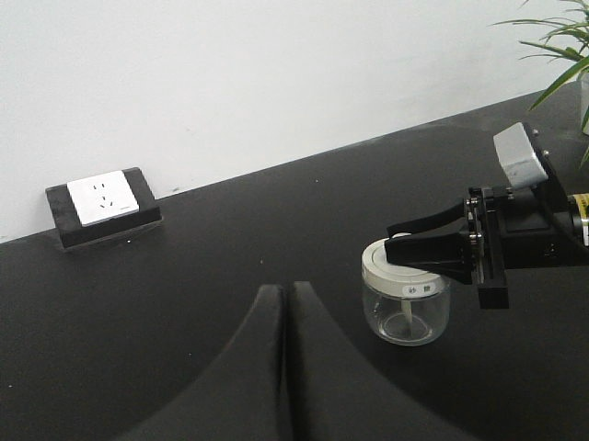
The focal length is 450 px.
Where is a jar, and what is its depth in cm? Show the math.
Location: (406, 300)
Edges: (362, 275), (444, 326)
Apparent size = √((444 - 362)² + (326 - 275)²) = 97 px
Actual size ≈ 8.9 cm
Distance from the camera = focal length · actual size / apparent size = 450 · 8.9 / 97 = 41.3 cm
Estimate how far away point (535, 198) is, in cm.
34.7
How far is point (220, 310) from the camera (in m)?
0.503
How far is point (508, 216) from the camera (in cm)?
34.9
